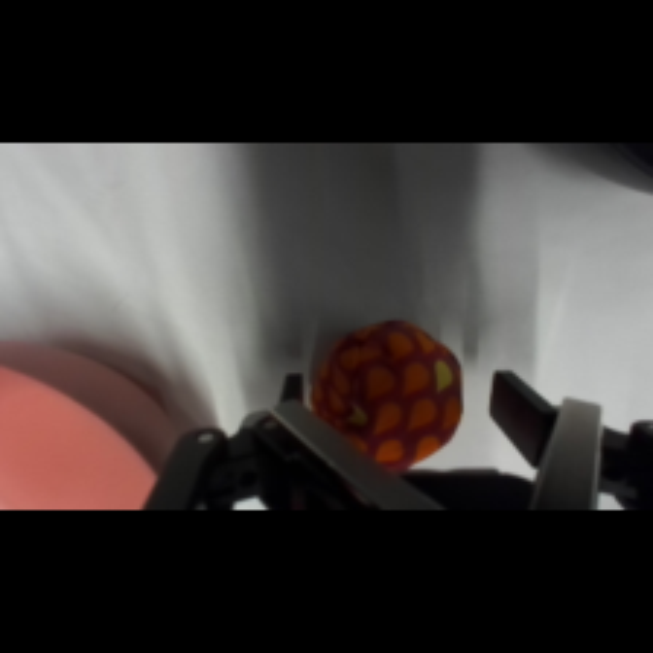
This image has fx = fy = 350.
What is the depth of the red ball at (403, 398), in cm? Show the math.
Actual size ≈ 5.8 cm
Endpoints: (336, 344), (449, 435)
Size in the image = sqrt((449 - 336)^2 + (435 - 344)^2) = 145 px
Depth = focal length * actual size / size in the image = 350 * 5.8 / 145 = 14.0 cm
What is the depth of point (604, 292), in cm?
17.4
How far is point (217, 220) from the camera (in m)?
0.160
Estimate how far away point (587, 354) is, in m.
0.182
